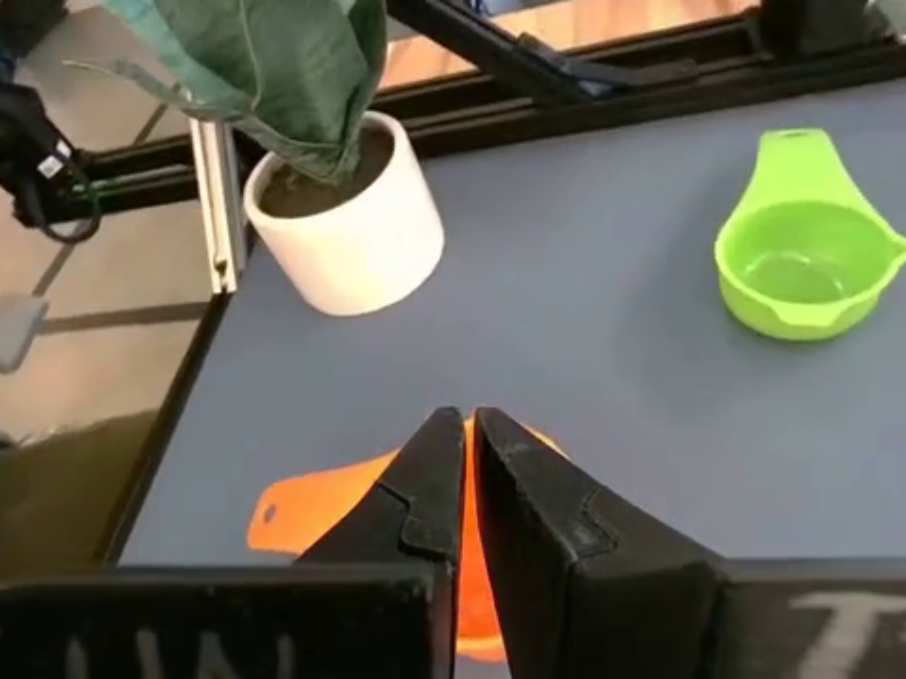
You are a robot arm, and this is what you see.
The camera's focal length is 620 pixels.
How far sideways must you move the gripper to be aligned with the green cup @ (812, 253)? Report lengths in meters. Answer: 0.164 meters right, approximately.
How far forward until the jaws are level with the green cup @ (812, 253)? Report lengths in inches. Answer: Something like 6.8 inches.
